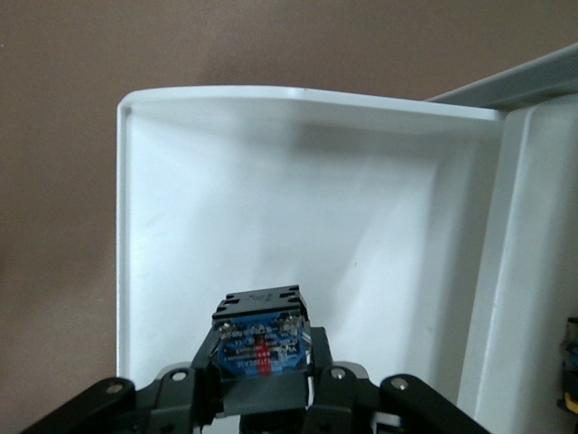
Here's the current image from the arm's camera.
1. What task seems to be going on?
Possibly reaching into a white bin
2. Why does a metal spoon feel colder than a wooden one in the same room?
Metal conducts heat away from your hand faster than wood does, so it feels colder even at the same temperature.
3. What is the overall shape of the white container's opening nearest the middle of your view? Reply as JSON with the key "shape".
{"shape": "roughly rectangular with rounded corners"}
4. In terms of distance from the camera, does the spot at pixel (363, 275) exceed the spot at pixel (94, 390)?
Yes
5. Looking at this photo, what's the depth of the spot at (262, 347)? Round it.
Approx. 5 inches
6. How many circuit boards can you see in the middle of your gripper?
There is one blue circuit board in the middle of my gripper.
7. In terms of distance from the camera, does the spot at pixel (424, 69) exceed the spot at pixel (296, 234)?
Yes
